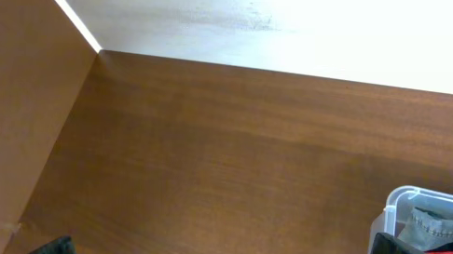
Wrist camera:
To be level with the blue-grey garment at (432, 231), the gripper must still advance 8.9 in.
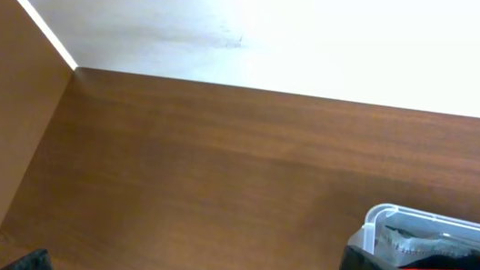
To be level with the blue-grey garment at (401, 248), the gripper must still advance 8.8 in.
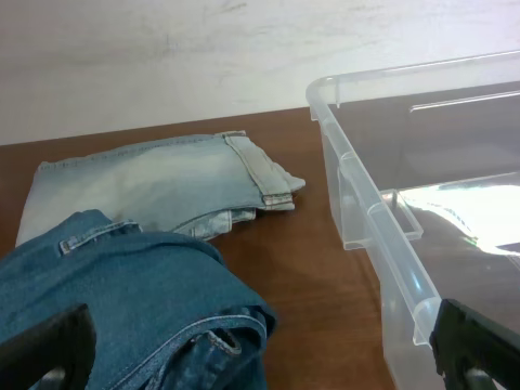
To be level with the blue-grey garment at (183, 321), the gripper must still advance 2.9 in.
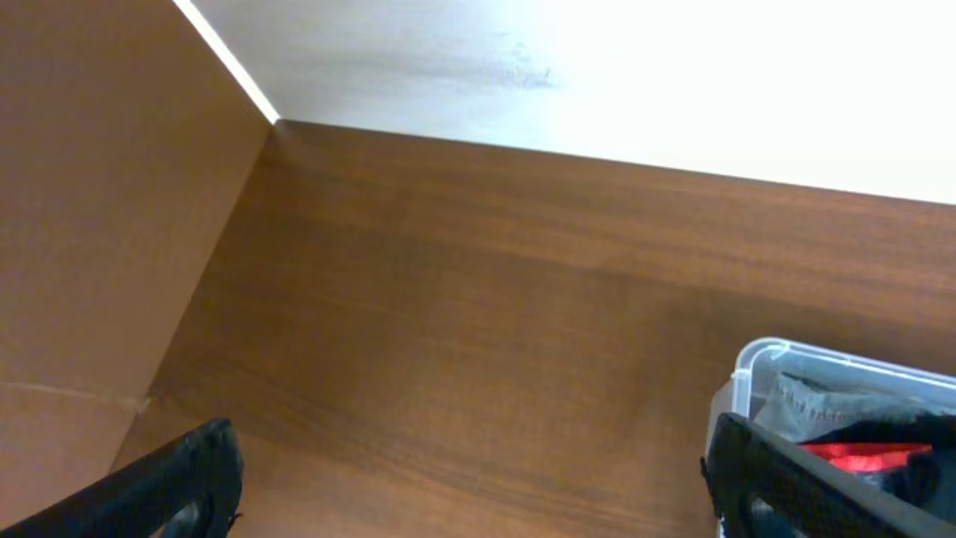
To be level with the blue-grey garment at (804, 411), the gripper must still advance 8.9 in.
